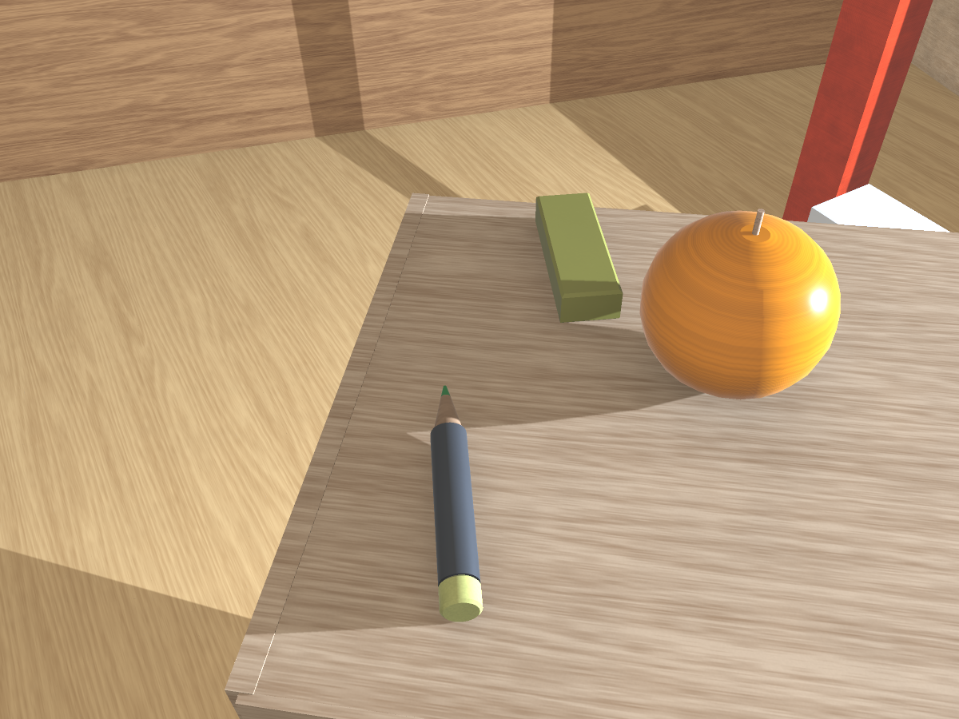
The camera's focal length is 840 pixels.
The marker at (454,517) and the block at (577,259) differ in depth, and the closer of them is the marker.
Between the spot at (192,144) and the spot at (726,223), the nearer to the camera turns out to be the spot at (726,223).
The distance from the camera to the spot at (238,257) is 283 centimetres.
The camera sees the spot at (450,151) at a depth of 329 centimetres.
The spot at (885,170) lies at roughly 313 centimetres from the camera.
